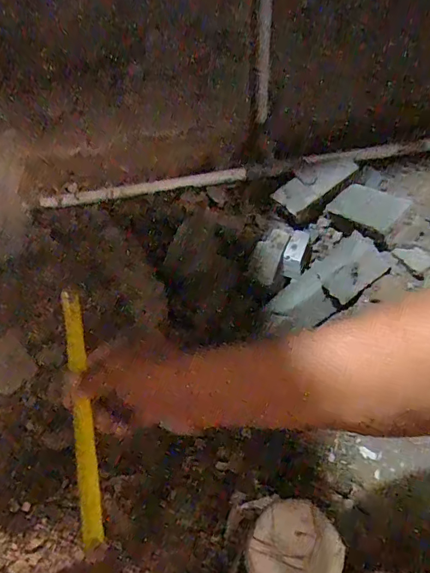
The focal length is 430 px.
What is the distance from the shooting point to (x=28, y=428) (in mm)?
585

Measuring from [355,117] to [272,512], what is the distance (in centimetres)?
61.4

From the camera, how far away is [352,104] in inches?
26.53

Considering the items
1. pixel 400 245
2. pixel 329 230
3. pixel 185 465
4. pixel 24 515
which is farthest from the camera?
pixel 329 230

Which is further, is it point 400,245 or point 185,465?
point 400,245

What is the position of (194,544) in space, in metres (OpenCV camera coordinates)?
(-0.026, 0.328, 0.547)

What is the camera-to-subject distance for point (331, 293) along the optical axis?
75.0cm

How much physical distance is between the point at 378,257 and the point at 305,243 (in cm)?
14.8

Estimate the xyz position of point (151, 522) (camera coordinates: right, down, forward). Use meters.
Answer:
(-0.080, 0.301, 0.549)

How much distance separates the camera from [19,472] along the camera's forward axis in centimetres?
55.8

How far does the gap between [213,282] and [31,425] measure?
14.63 inches

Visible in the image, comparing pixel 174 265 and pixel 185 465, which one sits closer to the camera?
pixel 185 465

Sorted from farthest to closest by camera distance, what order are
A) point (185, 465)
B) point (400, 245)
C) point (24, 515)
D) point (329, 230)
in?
point (329, 230)
point (400, 245)
point (185, 465)
point (24, 515)

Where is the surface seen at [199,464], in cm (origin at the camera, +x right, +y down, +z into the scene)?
(-2.2, 25.0, 60.7)

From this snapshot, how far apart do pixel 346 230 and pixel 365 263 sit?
0.130 meters

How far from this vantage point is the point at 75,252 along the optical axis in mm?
720

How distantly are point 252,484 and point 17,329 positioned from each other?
0.396 meters

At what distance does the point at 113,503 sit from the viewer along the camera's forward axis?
550 mm

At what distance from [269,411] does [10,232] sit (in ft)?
1.644

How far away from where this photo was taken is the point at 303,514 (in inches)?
16.44

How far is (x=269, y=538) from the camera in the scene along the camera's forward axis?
0.410 metres

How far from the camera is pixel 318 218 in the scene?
893 millimetres

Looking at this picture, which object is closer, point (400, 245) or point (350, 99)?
point (350, 99)
